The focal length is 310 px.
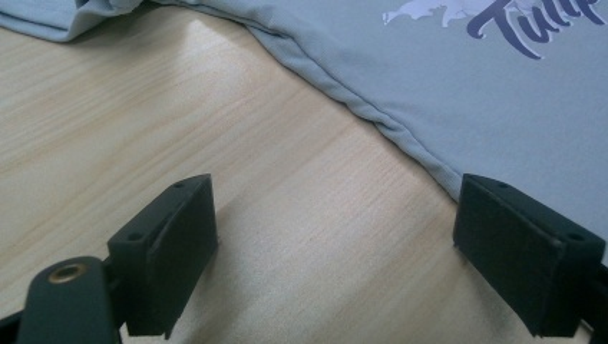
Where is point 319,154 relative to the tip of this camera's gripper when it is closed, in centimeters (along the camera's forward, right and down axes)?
(0.5, -0.4, -1.4)

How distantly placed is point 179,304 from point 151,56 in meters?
0.121

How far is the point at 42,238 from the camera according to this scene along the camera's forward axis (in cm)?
10.3

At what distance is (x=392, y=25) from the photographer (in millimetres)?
151

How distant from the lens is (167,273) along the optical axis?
0.064 meters

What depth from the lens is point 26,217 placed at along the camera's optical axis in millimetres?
106

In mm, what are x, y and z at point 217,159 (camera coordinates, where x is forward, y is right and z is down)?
(117, -33, -5)

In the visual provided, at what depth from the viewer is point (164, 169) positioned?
0.115 m

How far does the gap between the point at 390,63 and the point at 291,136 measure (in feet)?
0.186

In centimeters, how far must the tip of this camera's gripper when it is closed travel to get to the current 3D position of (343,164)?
1.2

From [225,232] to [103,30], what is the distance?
127 millimetres

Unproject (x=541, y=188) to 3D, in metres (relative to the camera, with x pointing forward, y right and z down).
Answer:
(0.109, 0.084, 0.006)

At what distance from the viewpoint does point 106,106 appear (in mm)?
130

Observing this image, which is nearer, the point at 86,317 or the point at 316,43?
the point at 86,317

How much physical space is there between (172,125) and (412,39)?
0.115 m

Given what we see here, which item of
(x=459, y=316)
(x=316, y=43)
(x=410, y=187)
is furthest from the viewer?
(x=316, y=43)

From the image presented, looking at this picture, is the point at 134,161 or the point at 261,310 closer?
the point at 261,310

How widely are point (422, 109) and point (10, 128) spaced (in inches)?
6.51

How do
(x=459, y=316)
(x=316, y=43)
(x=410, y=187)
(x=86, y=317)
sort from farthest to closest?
(x=316, y=43) → (x=410, y=187) → (x=459, y=316) → (x=86, y=317)

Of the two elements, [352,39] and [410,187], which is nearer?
[410,187]

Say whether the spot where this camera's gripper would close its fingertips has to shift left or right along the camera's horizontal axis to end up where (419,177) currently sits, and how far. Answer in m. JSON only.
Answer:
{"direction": "right", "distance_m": 0.032}

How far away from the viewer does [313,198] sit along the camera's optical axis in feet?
0.359

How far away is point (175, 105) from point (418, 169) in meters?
0.101

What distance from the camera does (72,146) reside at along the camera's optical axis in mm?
120

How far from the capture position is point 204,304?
0.306 ft

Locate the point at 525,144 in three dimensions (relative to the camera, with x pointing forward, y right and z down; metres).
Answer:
(0.118, 0.085, -0.011)

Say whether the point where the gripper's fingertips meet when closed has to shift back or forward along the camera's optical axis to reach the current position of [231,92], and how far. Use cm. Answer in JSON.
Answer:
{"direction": "forward", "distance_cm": 2.0}
